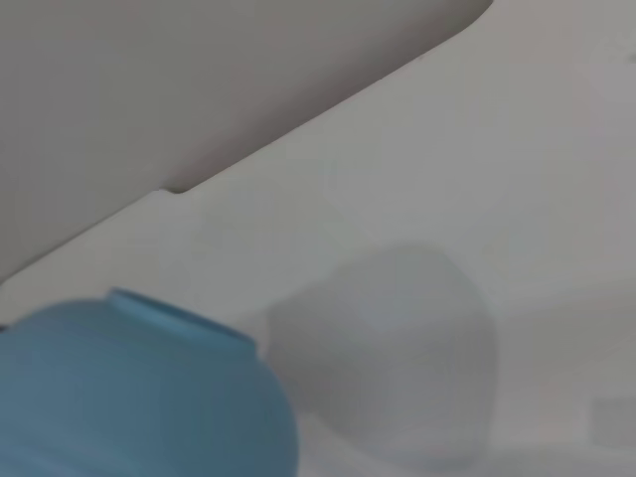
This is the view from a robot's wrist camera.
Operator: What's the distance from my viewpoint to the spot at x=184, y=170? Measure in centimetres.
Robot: It's about 54.9 centimetres away.
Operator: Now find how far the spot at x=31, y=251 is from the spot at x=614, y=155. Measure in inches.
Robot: They're about 24.4 inches apart.
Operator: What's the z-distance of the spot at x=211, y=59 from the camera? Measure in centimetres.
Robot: Estimated at 42.3 centimetres.
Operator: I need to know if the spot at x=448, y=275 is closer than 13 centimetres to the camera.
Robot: No
